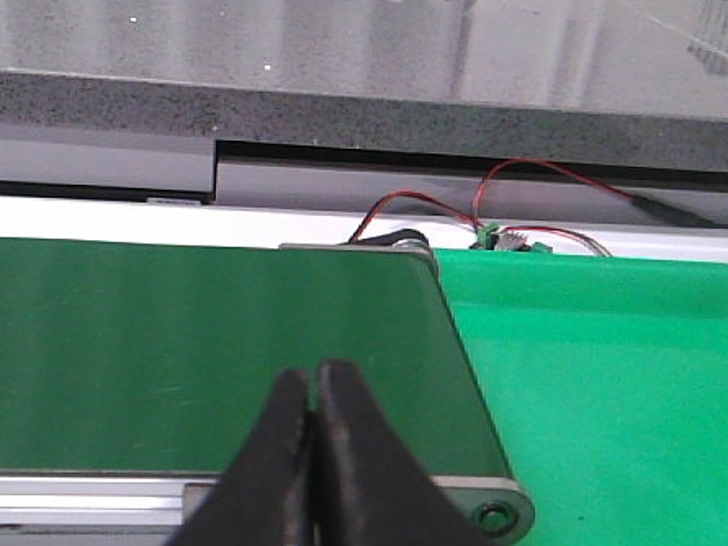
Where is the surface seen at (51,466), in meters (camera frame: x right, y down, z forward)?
(-0.100, 0.062, 0.258)

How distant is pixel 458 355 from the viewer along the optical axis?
33.8 cm

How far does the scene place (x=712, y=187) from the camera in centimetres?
62.7

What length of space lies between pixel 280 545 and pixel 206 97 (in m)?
0.485

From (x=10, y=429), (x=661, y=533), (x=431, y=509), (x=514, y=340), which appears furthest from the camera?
(x=514, y=340)

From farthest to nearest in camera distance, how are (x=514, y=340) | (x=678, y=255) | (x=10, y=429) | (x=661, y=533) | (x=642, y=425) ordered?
(x=678, y=255), (x=514, y=340), (x=642, y=425), (x=661, y=533), (x=10, y=429)

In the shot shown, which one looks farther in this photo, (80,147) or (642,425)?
(80,147)

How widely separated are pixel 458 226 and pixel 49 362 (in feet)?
1.158

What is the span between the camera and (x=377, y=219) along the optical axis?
1.922ft

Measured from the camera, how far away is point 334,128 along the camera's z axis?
0.548m

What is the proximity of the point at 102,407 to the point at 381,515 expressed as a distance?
22.8cm

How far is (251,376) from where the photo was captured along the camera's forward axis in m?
0.309

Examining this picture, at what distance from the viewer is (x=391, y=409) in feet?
0.997

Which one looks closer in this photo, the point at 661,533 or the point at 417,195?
the point at 661,533

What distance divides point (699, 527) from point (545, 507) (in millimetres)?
63

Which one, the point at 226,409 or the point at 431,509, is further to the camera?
the point at 226,409

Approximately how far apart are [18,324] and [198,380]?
79mm

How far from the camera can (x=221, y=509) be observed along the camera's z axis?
0.078 metres

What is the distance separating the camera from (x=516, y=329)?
0.483 m

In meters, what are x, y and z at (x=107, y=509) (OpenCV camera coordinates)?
(-0.082, 0.075, 0.262)

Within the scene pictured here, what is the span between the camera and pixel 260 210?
22.97 inches

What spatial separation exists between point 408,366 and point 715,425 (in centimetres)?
18.8

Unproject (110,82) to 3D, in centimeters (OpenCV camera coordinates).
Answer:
(-16.6, -12.5, 51.2)
